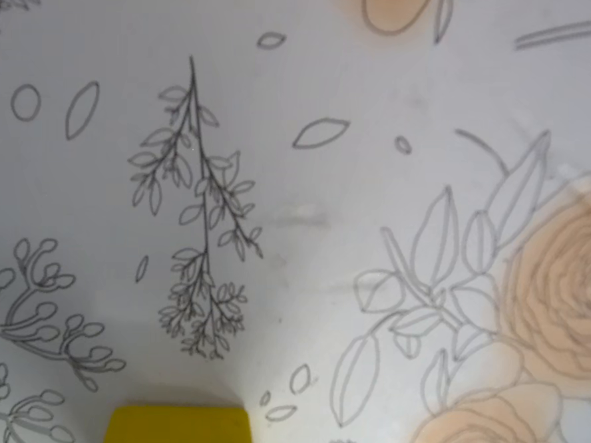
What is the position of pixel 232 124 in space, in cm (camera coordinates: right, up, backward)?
(-1.2, 1.7, -8.7)

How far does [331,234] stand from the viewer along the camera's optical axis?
93 millimetres

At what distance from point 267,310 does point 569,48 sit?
66mm

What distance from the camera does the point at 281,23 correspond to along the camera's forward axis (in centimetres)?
8.5

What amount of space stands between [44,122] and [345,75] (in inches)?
2.26

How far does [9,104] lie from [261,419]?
0.270ft

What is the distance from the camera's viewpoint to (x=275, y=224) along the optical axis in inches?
3.61

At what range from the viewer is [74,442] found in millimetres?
95

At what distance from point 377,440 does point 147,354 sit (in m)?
0.054

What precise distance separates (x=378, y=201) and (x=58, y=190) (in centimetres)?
6.3

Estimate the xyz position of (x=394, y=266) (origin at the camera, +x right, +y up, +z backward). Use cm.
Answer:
(1.8, -0.9, -9.6)

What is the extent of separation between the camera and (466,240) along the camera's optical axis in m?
0.097

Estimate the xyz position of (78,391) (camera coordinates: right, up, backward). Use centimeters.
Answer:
(-5.0, -3.7, -9.3)

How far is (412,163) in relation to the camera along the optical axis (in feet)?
0.305

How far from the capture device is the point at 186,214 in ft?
0.291

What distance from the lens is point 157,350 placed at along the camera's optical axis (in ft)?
0.306

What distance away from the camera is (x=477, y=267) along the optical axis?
0.098m

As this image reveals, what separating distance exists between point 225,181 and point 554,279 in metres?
0.065
